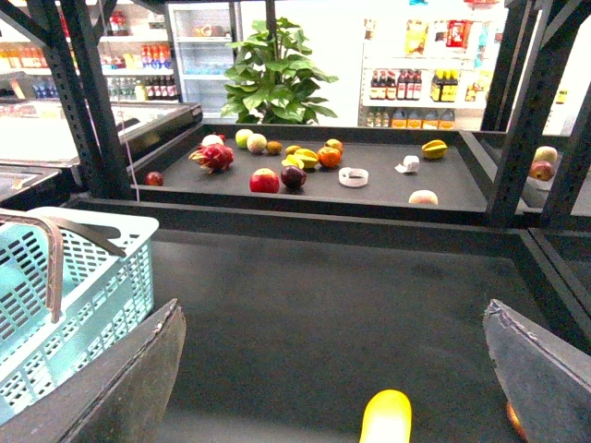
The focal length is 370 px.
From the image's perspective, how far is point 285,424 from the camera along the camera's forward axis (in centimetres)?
52.7

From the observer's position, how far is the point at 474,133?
1.486m

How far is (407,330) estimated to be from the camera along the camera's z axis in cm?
67.3

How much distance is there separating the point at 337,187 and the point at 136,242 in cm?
74.3

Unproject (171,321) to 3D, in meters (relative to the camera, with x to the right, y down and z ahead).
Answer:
(-0.030, 0.023, 0.088)

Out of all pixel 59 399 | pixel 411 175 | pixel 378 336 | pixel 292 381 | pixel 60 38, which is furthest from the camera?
pixel 411 175

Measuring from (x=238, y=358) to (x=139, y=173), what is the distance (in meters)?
0.769

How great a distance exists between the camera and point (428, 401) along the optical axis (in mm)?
552

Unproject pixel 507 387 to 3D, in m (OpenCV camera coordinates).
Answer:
(0.051, 0.039, 0.088)

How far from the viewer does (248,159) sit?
141.0 cm

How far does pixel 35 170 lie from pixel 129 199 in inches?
9.96

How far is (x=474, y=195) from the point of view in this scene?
1.126m

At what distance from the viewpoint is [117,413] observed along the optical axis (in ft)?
0.227

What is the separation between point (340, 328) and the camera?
2.240 ft

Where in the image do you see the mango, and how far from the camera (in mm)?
(387, 417), 486 mm

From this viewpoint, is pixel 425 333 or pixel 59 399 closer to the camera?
pixel 59 399

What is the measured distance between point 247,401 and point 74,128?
2.536ft

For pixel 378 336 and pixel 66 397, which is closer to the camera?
pixel 66 397
